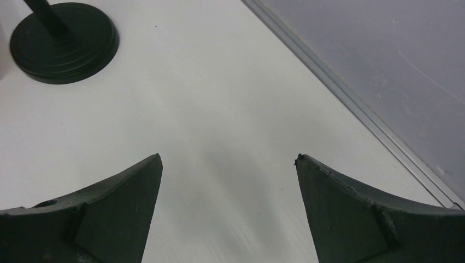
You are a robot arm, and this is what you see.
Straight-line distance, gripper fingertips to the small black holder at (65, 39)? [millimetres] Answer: The gap is 244 mm.
